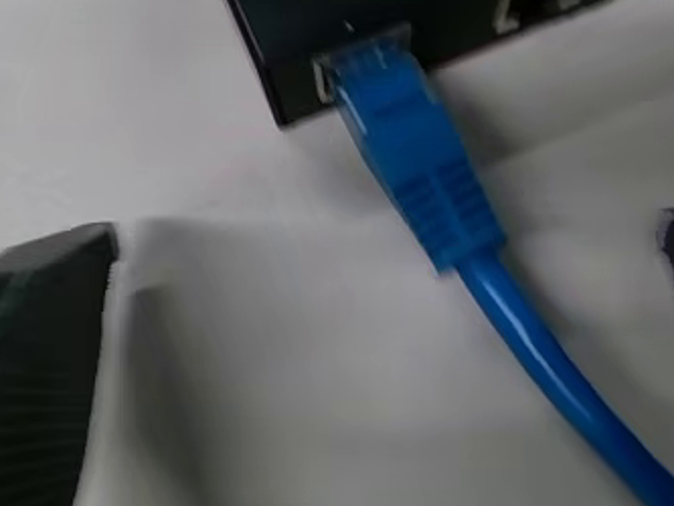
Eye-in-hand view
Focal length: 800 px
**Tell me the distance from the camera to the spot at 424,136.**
About 9.6 cm.

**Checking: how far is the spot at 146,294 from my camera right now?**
About 10.6 cm.

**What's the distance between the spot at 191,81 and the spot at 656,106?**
About 6.6 cm.

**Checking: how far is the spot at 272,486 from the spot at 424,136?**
About 4.5 cm.

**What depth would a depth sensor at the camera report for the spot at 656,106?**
About 11.0 cm.

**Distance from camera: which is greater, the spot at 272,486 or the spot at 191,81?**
The spot at 191,81.

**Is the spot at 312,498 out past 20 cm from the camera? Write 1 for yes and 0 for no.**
0

